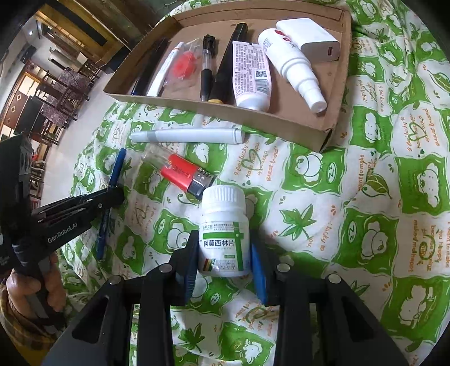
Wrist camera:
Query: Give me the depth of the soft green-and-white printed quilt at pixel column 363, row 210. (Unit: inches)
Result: approx. 3.3in
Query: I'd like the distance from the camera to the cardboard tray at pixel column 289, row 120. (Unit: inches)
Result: approx. 3.5in
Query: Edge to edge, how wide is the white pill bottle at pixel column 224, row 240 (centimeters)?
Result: approx. 3.0cm
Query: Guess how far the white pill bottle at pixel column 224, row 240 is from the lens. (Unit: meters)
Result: approx. 0.095m
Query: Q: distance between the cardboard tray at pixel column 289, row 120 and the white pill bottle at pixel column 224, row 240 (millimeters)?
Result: approx. 79mm
